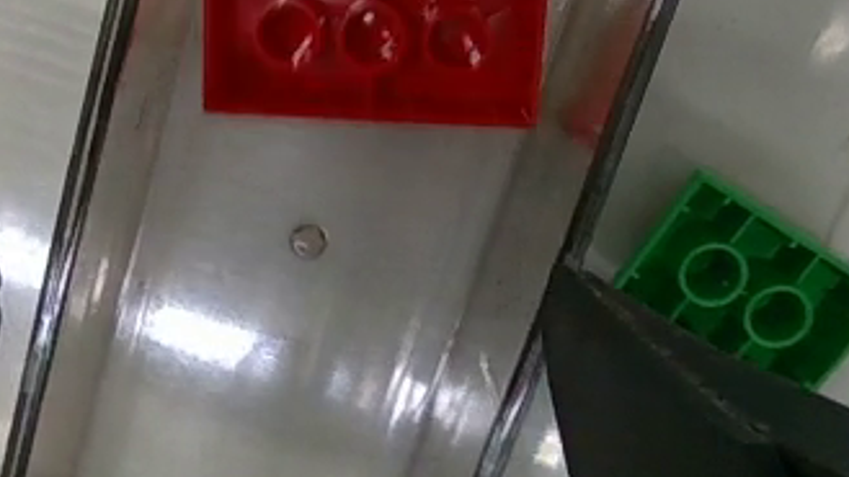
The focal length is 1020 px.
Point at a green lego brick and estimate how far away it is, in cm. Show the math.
Pixel: (726, 269)
Endpoints: (658, 225), (847, 351)
Span in the image = √((847 − 658)² + (351 − 225)²) = 227 px
Physical span ≈ 4.6 cm
Depth = focal length × physical span / span in the image = 1020 × 4.6 / 227 = 20.7 cm
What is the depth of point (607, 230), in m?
0.220
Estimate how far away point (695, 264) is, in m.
0.196
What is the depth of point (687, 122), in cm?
21.3
